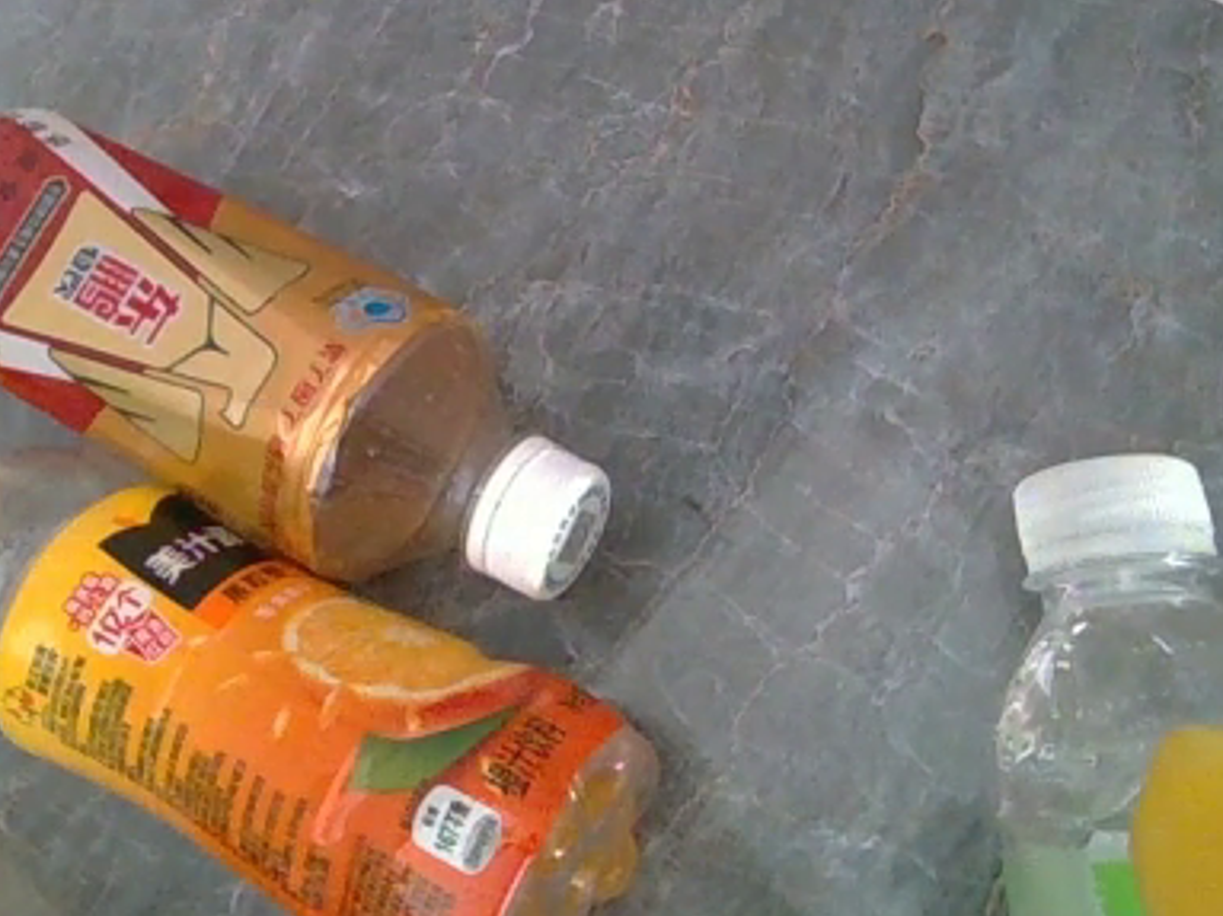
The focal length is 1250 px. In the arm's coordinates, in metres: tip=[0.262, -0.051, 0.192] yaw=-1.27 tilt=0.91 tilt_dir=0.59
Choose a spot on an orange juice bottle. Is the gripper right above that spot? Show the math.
Orange juice bottle: at (432, 799)
Going straight down, the gripper lands at: (825, 825)
Offset right in the image ≈ -0.057 m
Offset up in the image ≈ 0.003 m
Image right, in the arm's axes = (cos(yaw), sin(yaw)) = (cos(-1.27), sin(-1.27)) = (0.296, -0.955)
Image up, in the arm's axes = (-sin(yaw), cos(yaw)) = (0.955, 0.296)
Move = offset right × image right + offset up × image up = -0.057 × (0.296, -0.955) + 0.003 × (0.955, 0.296) = (-0.014, 0.055) m
Goal = tip + move = (0.262, -0.051) + (-0.014, 0.055) = (0.248, 0.004) m
Length of the move = √((-0.014)² + 0.055²) = 0.057 m
Lined up (within 0.02 m)? 0.057 ≥ 0.02, so no
